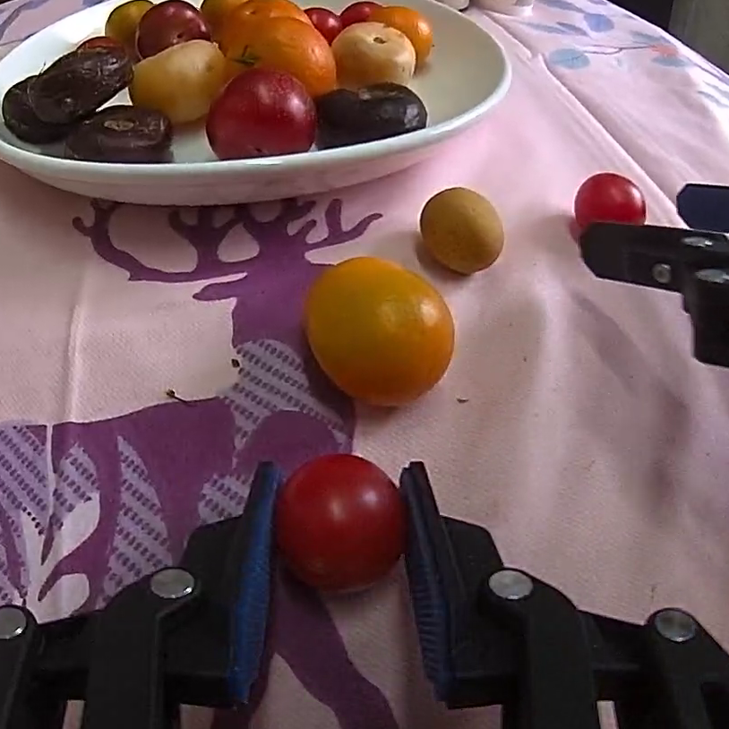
[request] Quick check: width of the orange fruit at (x=379, y=324) in m?
[reply] That'd be about 0.034 m.
[request] i need the depth for the orange fruit at (x=379, y=324)
I need it in m.
[reply] Estimated at 0.128 m.
